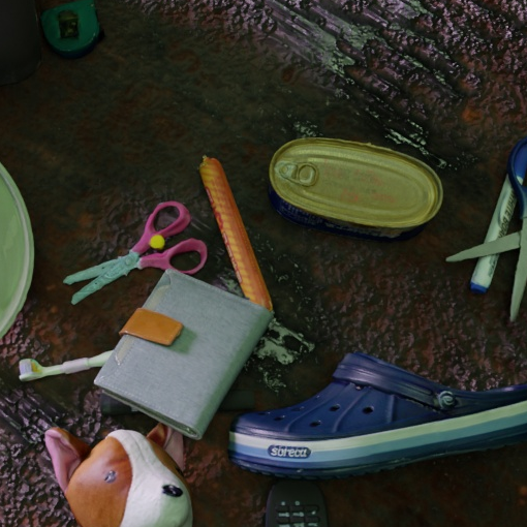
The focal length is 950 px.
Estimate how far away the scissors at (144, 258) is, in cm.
84.6
